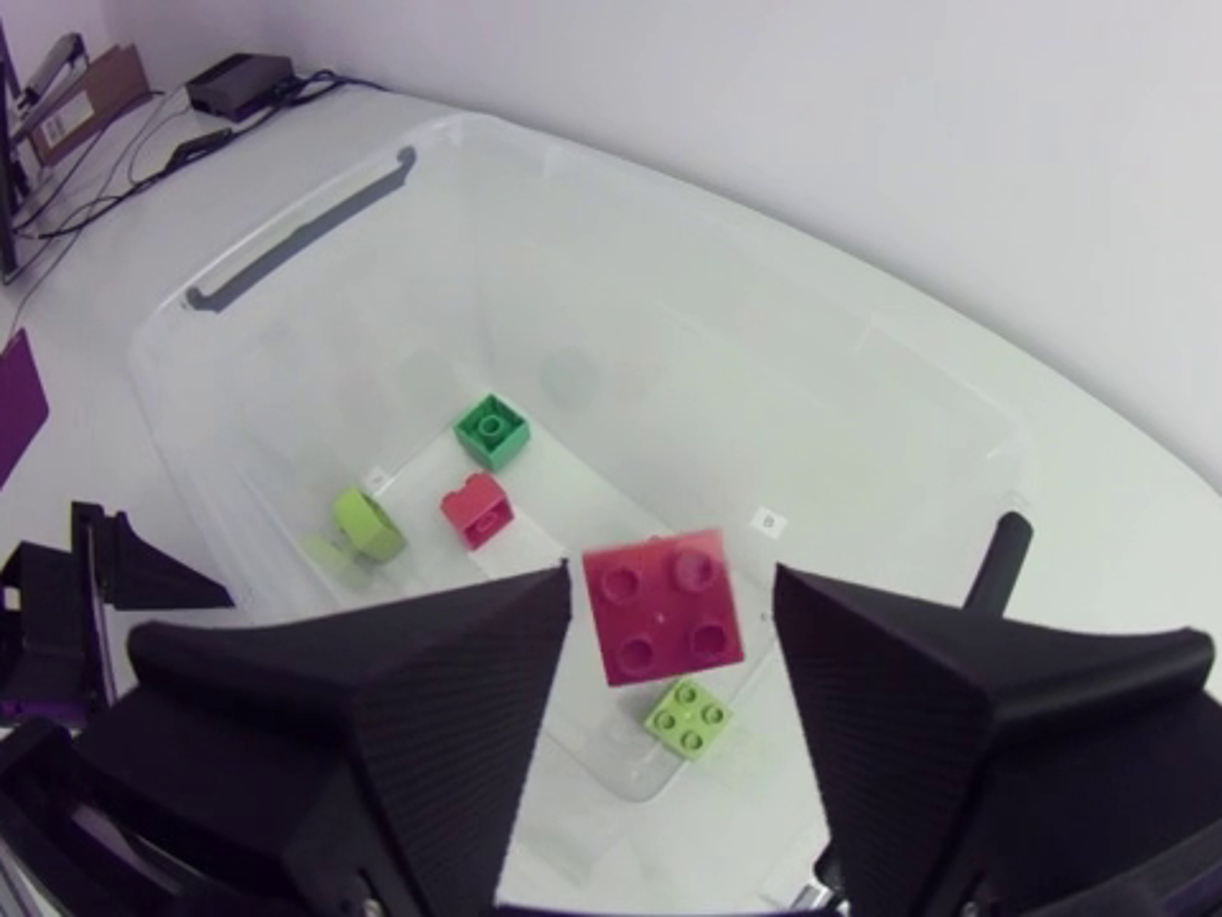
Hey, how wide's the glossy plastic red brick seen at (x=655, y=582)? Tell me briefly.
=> Around 2.8 cm, I'd say.
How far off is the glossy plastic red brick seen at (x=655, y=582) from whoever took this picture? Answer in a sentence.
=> The depth is 11.7 cm.
